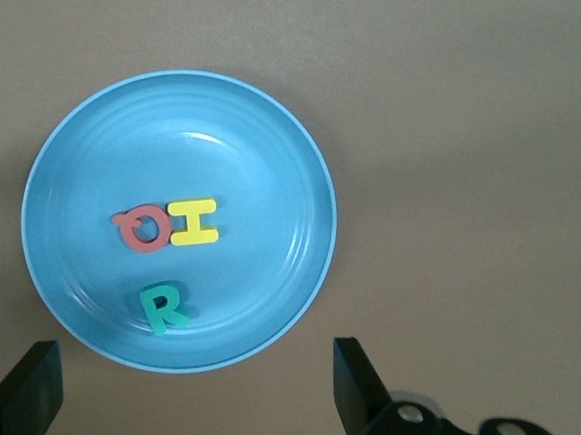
Operator: Tell me the distance from the viewpoint to the blue plate @ <166, 138>. (Unit: mm)
Robot: 300
Operator: How broad is the blue plate @ <166, 138> in mm?
Robot: 197
